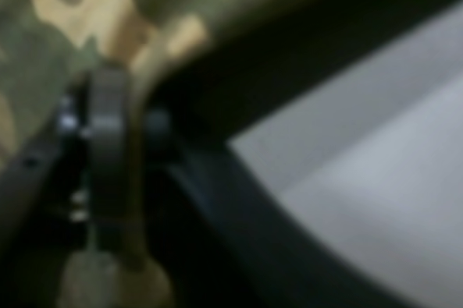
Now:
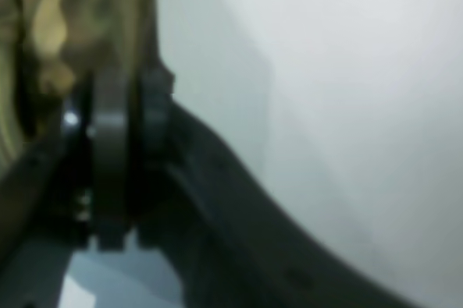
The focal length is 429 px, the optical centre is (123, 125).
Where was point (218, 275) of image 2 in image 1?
on the gripper
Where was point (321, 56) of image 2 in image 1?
out of view
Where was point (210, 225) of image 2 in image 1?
on the gripper
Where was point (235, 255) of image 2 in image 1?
on the gripper
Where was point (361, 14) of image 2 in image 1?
out of view
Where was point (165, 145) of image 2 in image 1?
on the gripper
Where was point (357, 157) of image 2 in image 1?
out of view
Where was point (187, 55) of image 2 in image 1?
out of view
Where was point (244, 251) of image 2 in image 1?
on the gripper
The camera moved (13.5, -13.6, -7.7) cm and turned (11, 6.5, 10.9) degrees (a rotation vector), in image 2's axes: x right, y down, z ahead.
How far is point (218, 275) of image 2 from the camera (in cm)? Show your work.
In image 1: it moves with the camera, so can't triangulate
Depth by eye ≈ 7.0 cm
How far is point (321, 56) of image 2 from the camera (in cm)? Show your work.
In image 1: out of view, so can't triangulate
Depth by eye ≈ 13.3 cm
